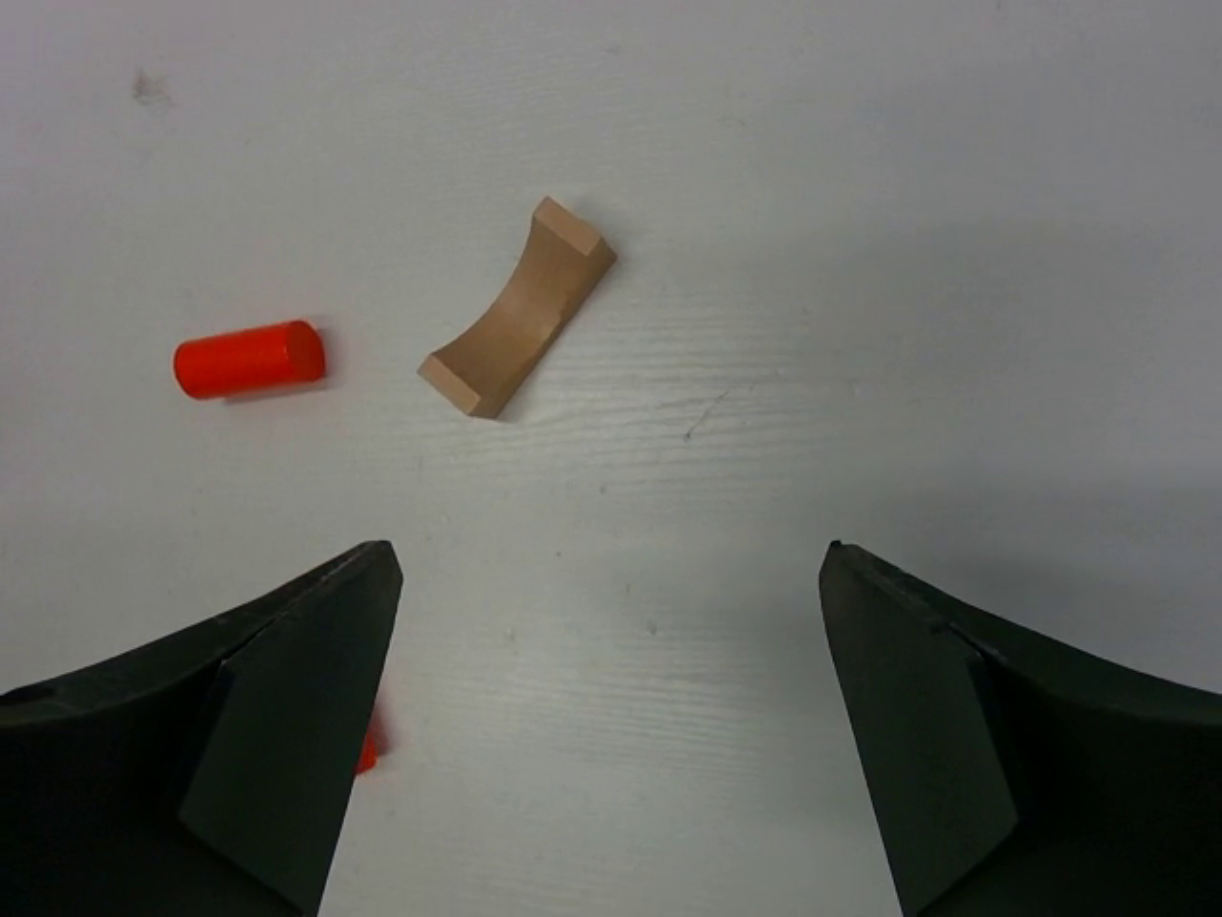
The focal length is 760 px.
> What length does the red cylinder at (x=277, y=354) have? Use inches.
2.1 in
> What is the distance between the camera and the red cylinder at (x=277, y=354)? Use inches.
10.6 in
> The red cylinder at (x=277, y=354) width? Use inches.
0.8 in
